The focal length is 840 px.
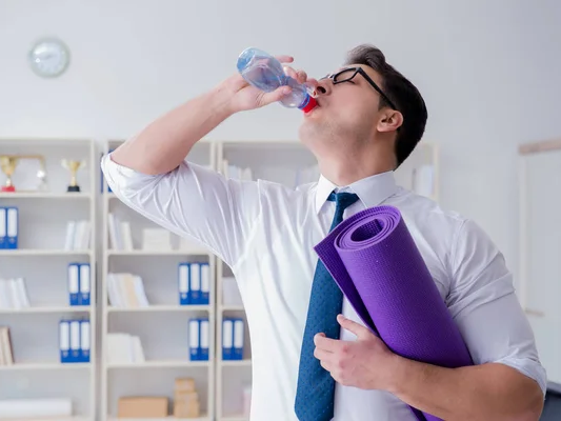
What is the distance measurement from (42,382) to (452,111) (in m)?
2.91

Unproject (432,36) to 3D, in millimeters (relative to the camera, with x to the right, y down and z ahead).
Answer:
(915, -1051, 5071)

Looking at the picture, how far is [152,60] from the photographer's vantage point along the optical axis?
192 inches

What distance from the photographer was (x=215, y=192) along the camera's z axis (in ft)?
5.13

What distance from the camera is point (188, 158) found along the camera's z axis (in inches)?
192

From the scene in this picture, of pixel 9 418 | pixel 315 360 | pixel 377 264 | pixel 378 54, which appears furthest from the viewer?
pixel 9 418

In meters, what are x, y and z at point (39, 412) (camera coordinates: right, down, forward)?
(-1.34, 1.12, 4.68)

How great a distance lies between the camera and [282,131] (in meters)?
4.98

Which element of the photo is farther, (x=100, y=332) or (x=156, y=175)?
(x=100, y=332)

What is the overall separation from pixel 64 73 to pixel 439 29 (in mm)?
2237

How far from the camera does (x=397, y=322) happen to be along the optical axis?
4.07 ft

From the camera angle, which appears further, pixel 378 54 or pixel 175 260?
pixel 175 260

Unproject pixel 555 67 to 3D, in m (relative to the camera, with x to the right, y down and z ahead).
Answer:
(1.69, -0.88, 5.18)

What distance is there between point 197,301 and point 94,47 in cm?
158

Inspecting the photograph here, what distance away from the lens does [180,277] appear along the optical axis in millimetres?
4683

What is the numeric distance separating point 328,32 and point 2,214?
2.14 m

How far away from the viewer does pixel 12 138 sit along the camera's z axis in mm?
4601

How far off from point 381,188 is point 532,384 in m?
0.45

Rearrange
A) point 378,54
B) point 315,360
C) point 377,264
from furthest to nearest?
point 378,54, point 315,360, point 377,264

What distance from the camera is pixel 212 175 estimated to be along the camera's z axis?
5.23 ft

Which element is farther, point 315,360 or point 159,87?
point 159,87

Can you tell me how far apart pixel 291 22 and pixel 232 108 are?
3592mm

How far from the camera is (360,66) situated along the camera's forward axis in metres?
1.69
